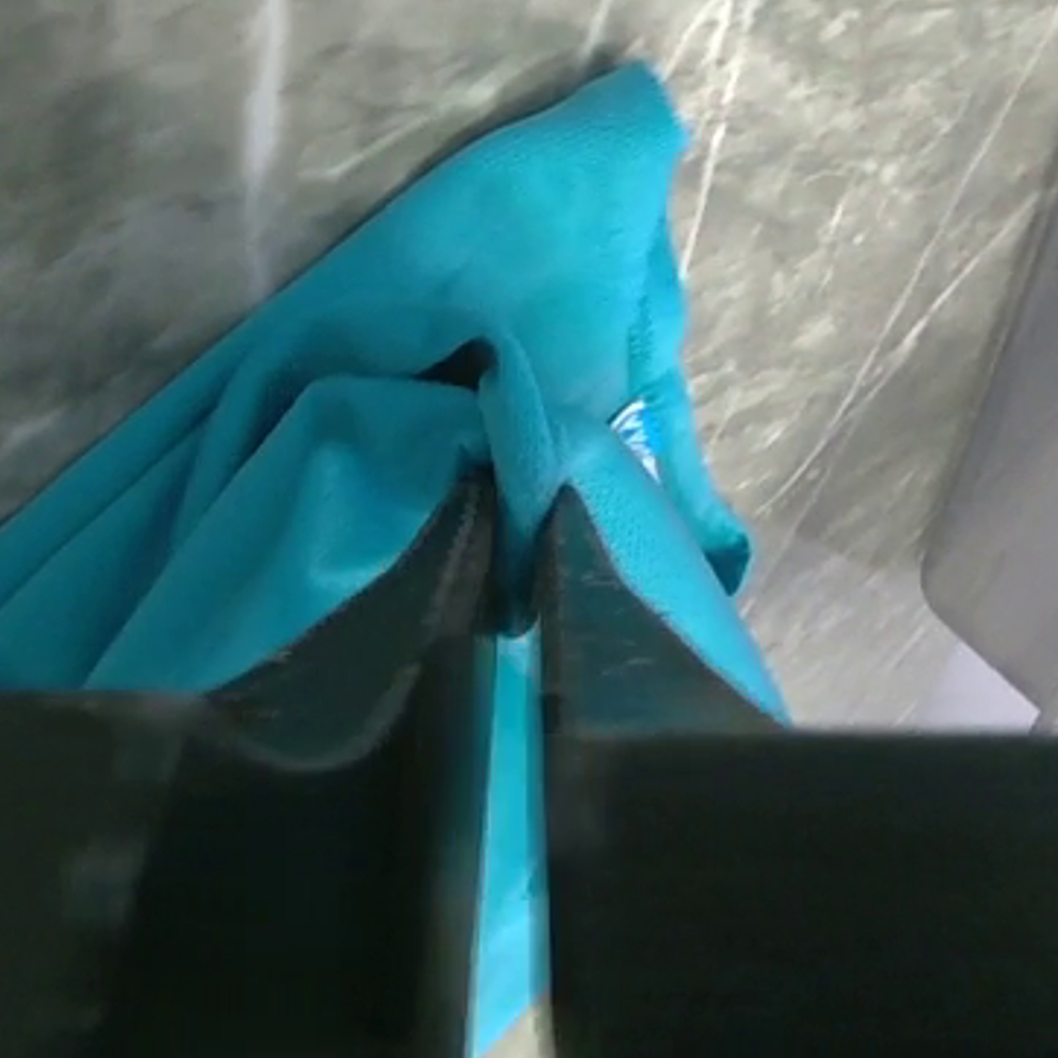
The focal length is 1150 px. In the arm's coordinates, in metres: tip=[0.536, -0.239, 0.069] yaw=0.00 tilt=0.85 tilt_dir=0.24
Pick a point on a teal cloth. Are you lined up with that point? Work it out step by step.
Teal cloth: pixel (276, 477)
Going straight down, the gripper lands at: (461, 461)
Offset right in the picture ≈ -0.022 m
Offset up in the picture ≈ 0.006 m
Picture right, in the arm's axes = (cos(yaw), sin(yaw)) = (cos(0.00), sin(0.00)) = (1.000, 0.000)
Picture up, in the arm's axes = (-sin(yaw), cos(yaw)) = (0.000, 1.000)
Move = offset right × picture right + offset up × picture up = -0.022 × (1.000, 0.000) + 0.006 × (0.000, 1.000) = (-0.022, 0.006) m
New position = tip + move = (0.536, -0.239) + (-0.022, 0.006) = (0.514, -0.233) m
Distance to move = √((-0.022)² + 0.006²) = 0.023 m
Lined up (within 0.02 m)? 0.023 ≥ 0.02, so no
